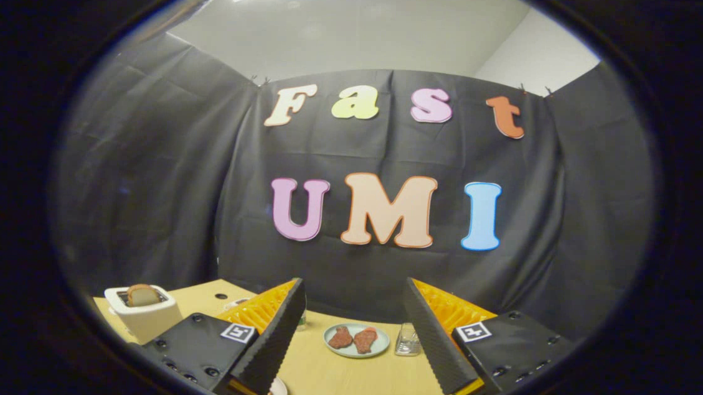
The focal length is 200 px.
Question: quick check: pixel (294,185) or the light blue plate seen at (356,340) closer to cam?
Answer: The closer one is the light blue plate seen at (356,340).

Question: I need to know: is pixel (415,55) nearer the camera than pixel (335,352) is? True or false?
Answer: false

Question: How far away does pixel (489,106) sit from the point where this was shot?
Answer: Pixel (489,106) sits about 0.693 meters away.

